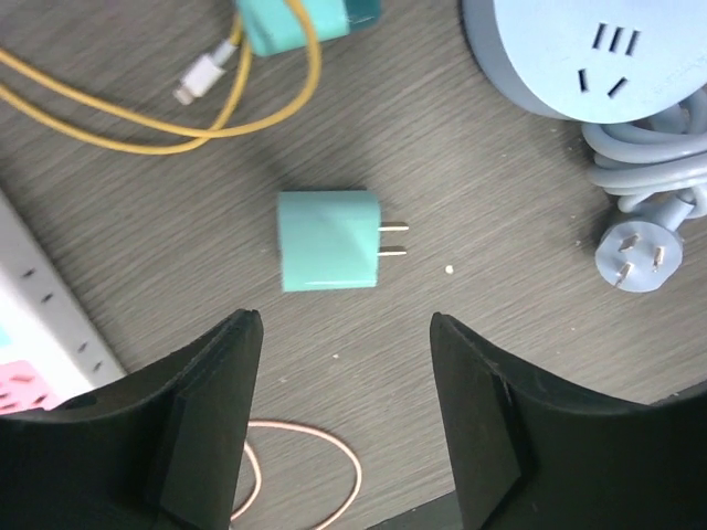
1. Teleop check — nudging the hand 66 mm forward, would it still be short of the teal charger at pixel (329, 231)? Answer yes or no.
No
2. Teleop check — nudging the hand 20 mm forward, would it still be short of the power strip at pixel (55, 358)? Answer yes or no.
No
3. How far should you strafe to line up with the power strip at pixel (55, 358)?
Left by 12.5 cm
